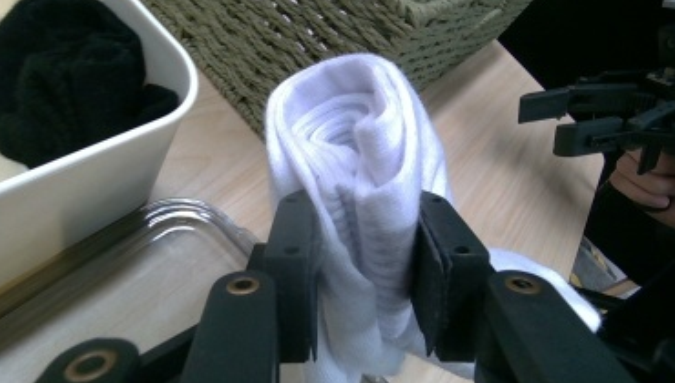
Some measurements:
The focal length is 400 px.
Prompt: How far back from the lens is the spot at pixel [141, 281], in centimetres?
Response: 16.6cm.

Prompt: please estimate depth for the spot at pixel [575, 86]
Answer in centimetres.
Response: 32.1cm.

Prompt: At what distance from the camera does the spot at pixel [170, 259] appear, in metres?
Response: 0.177m.

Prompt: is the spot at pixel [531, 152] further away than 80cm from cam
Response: Nope.

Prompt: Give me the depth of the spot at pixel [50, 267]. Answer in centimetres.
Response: 15.1cm.

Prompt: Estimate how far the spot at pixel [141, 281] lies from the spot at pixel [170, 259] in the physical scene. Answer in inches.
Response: 0.6in.

